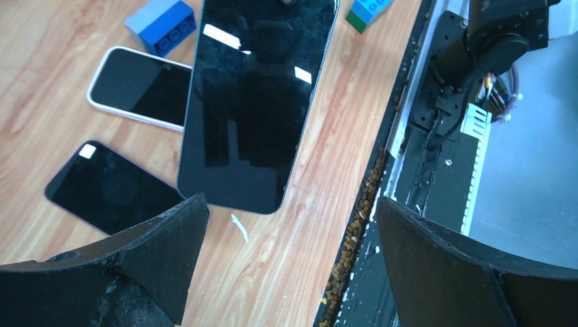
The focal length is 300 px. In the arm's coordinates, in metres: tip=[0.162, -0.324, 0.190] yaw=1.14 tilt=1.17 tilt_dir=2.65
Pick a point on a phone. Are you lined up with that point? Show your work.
Phone: at (139, 84)
Spot straight below the gripper: (280, 211)
Gap right in the picture: about -0.143 m
Gap up in the picture: about 0.143 m
Picture right, in the arm's axes = (cos(yaw), sin(yaw)) = (cos(1.14), sin(1.14)) = (0.418, 0.909)
Picture up, in the arm's axes = (-sin(yaw), cos(yaw)) = (-0.909, 0.418)
Move = gap right * picture right + gap up * picture up = -0.143 * (0.418, 0.909) + 0.143 * (-0.909, 0.418) = (-0.190, -0.070) m
Target = tip + move = (0.162, -0.324) + (-0.190, -0.070) = (-0.028, -0.394) m
Length of the move = sqrt((-0.190)^2 + (-0.070)^2) = 0.202 m
Lined up (within 0.02 m)? 0.202 >= 0.02, so no
